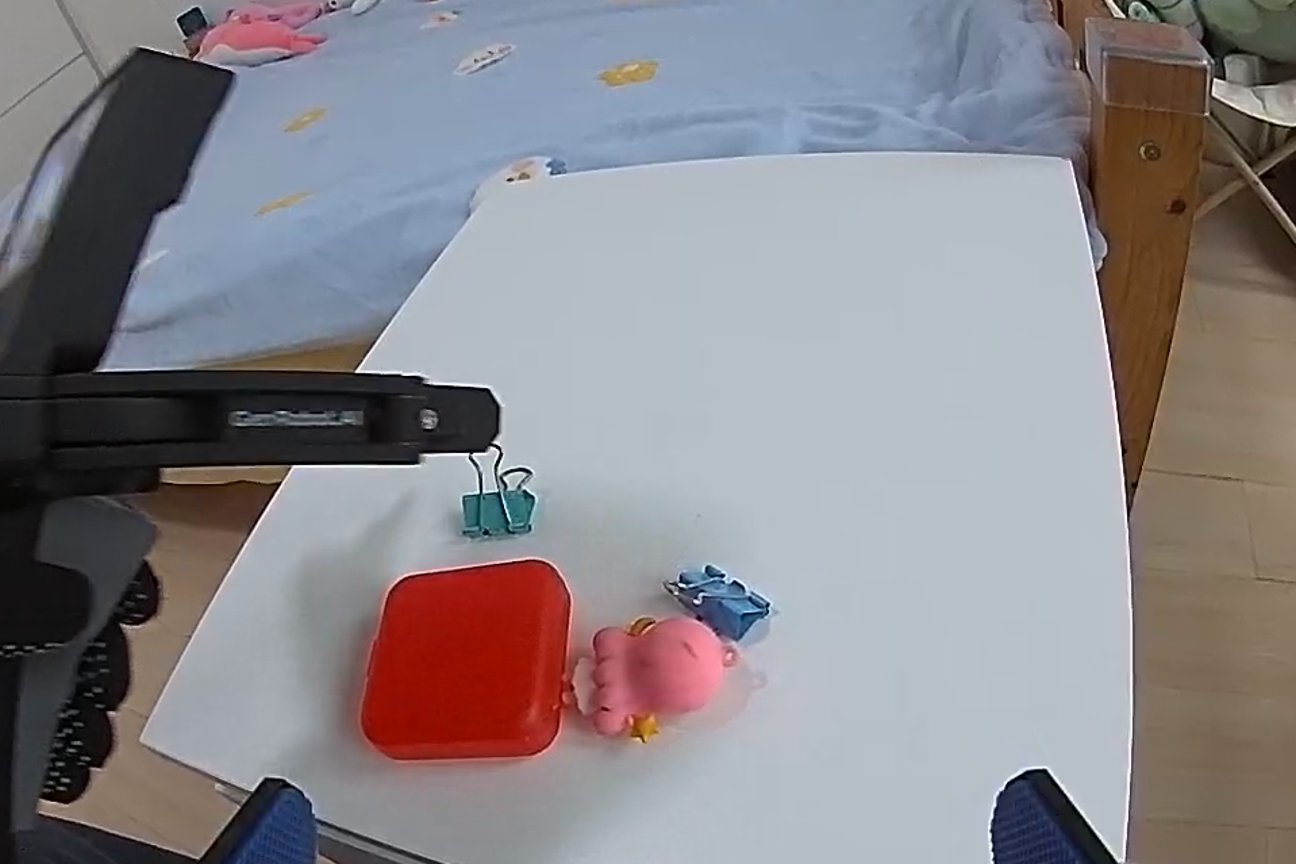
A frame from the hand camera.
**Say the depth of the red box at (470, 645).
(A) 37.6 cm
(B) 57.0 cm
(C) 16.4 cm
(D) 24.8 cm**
(D)

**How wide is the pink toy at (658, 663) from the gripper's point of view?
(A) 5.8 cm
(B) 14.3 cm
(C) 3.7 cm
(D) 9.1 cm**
(C)

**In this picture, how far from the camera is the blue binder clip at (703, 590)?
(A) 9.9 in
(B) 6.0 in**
(A)

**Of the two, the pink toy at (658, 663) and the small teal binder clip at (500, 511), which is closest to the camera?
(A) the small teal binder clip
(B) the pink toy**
(B)

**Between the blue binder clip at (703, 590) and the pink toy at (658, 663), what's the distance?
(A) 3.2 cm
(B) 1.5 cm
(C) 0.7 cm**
(A)

